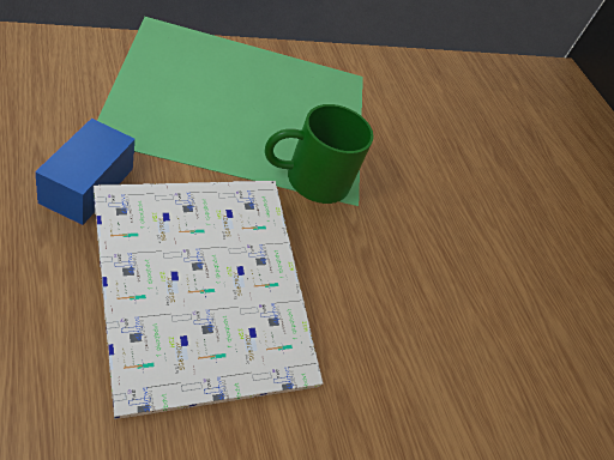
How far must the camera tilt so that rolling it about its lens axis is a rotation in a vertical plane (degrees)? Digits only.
48

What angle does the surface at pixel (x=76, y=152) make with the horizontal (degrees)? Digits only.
0

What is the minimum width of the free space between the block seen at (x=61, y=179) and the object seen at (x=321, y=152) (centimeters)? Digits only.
13.6

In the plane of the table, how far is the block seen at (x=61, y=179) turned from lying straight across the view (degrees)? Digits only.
69

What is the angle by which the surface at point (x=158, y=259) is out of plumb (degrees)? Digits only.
80

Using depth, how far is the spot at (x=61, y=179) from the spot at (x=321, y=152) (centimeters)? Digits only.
25.7

